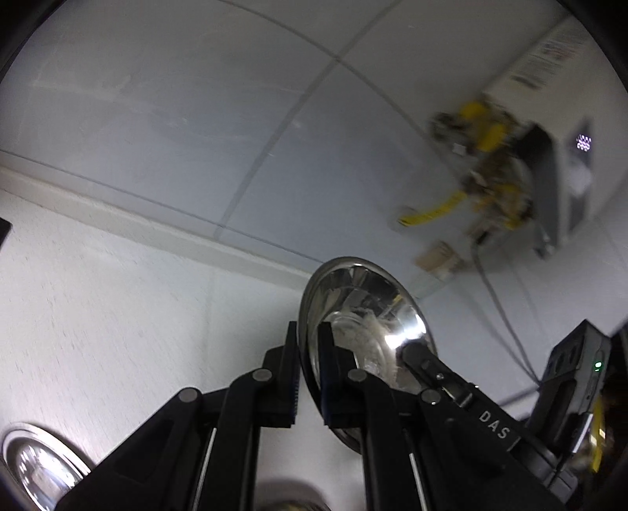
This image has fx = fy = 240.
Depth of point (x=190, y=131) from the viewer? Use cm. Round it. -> 24 cm
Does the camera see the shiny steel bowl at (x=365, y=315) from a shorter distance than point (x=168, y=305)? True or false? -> true
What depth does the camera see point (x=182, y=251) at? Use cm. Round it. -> 37 cm
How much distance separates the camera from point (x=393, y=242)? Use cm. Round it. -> 45 cm
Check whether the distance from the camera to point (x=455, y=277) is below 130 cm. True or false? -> true
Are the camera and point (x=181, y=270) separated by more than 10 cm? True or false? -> true
